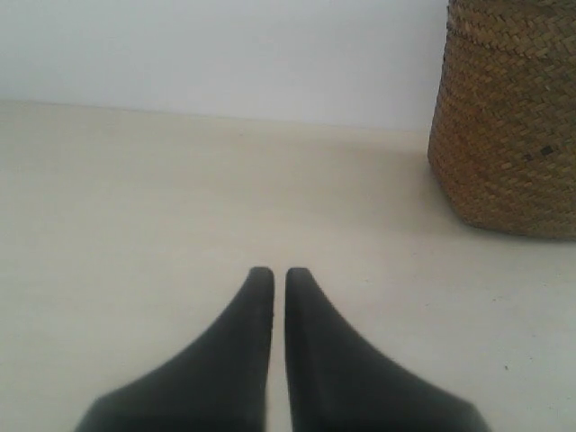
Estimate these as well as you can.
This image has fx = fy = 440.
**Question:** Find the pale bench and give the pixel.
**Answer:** (136, 198)

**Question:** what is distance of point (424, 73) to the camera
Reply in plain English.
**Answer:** The camera is 24.8 in from point (424, 73).

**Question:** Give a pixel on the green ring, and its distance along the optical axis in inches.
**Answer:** This photo doesn't show any green ring.

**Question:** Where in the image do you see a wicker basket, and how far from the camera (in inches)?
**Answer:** (508, 125), 15.8 in

